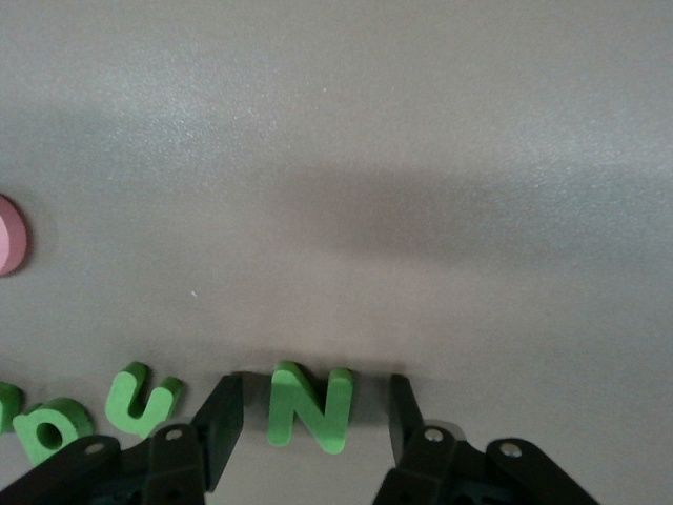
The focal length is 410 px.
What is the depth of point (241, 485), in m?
0.167
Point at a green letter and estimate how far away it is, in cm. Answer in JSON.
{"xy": [292, 395], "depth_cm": 14.9}
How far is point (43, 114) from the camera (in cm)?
13.9
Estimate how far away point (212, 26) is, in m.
0.131
